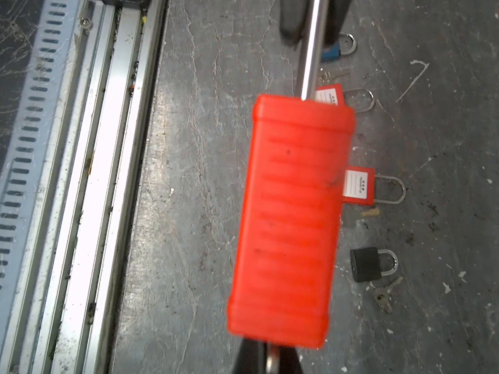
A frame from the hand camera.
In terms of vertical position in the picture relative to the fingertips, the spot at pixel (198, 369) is further down.
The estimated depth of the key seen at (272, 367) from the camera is 6.9 centimeters.
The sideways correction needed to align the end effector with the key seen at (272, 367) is 0.2 centimeters to the right.
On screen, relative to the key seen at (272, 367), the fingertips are higher.
